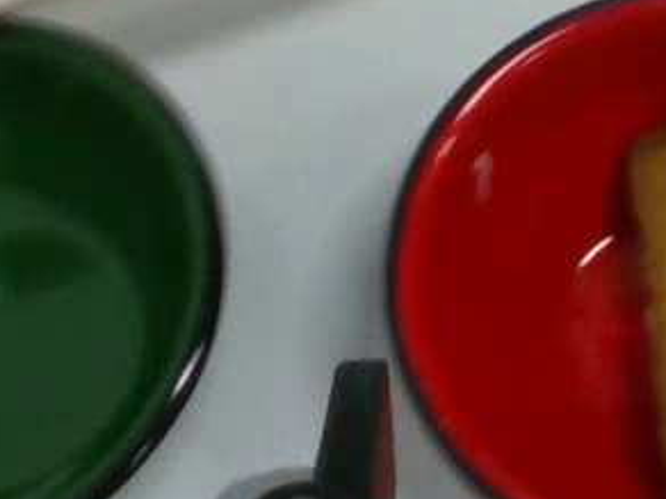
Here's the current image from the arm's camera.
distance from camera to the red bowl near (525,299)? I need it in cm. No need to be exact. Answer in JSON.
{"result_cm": 38}
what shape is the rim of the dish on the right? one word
Round
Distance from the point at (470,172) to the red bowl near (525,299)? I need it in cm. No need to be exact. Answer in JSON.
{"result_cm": 4}
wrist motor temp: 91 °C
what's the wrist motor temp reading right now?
The wrist motor temp reads 91 °C.
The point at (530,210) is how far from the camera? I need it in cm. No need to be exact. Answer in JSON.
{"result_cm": 37}
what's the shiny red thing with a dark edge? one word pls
Bowl
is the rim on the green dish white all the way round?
No, the rim on the green dish is dark, close to black.
